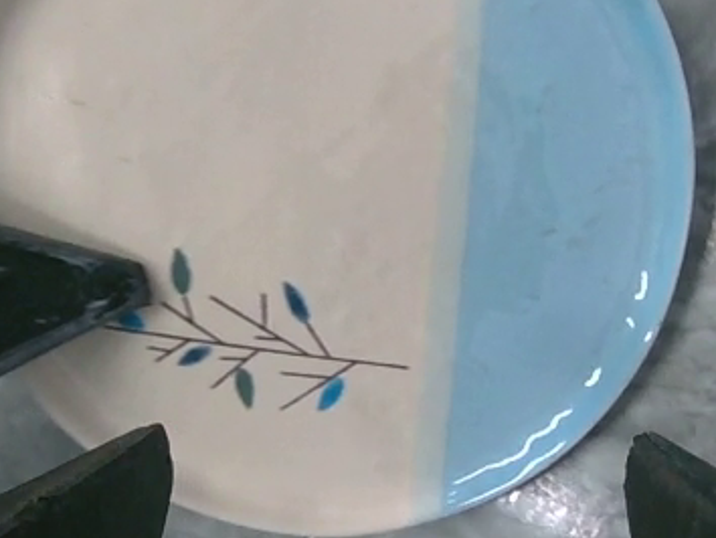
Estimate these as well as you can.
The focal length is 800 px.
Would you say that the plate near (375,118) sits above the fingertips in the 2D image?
Yes
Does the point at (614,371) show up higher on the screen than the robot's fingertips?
Yes
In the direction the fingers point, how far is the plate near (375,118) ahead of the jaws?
Around 0.119 m
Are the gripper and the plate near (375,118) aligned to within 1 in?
Yes
